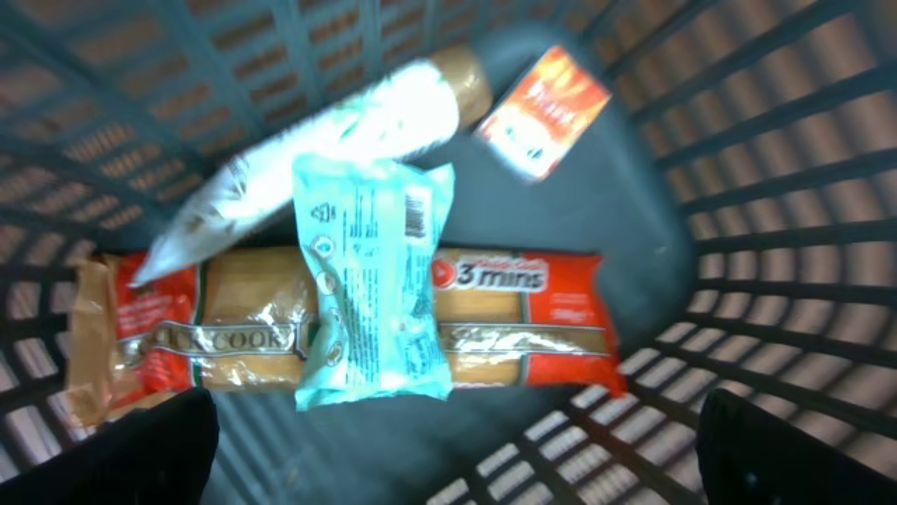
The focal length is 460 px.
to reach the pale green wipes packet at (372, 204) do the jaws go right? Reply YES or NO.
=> NO
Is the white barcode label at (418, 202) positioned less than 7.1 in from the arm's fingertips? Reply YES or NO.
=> YES
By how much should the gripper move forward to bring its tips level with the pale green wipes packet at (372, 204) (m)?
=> 0.135
